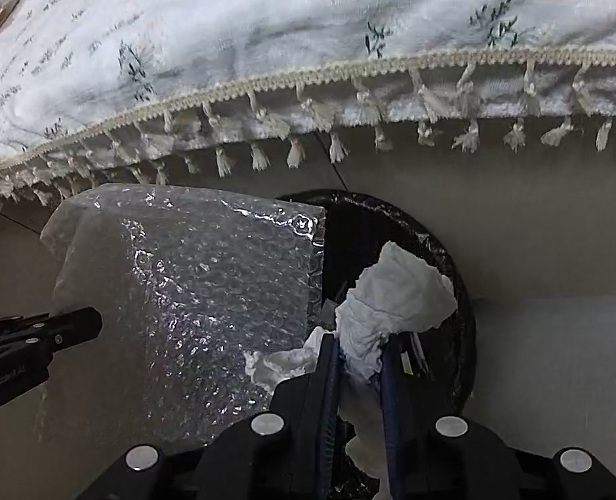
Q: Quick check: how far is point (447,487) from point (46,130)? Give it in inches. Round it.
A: 13 in.
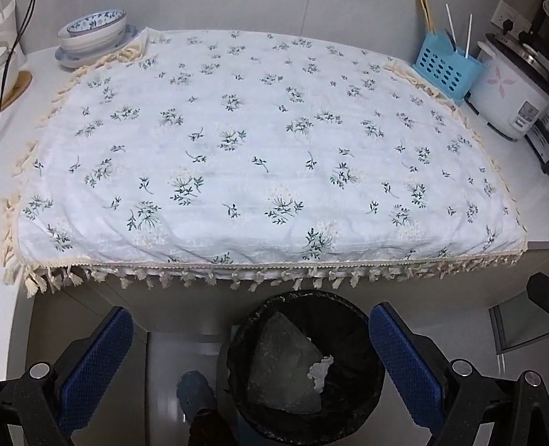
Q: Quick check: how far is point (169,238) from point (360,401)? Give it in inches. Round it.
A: 17 in.
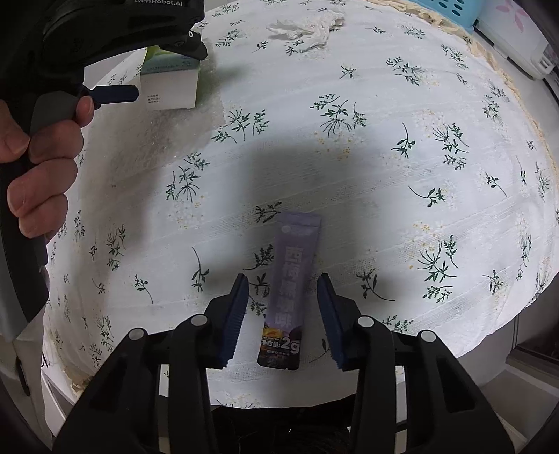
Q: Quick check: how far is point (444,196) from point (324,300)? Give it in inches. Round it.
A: 5 in.
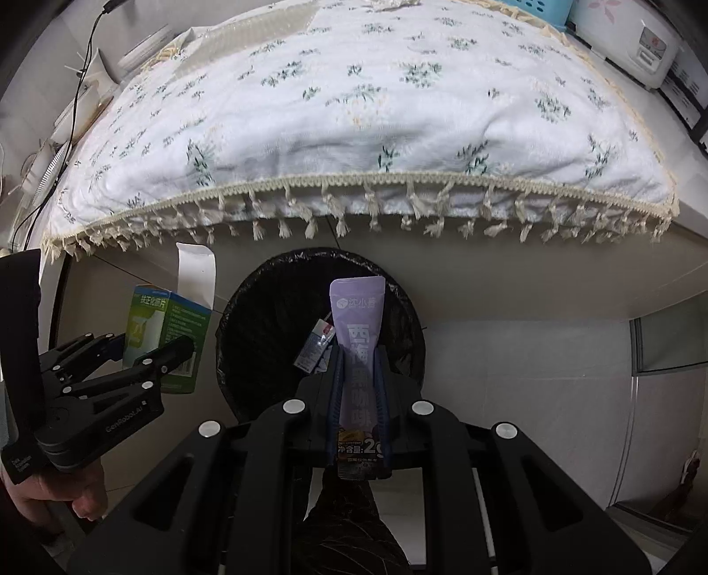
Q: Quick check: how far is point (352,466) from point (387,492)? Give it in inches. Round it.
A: 39 in.
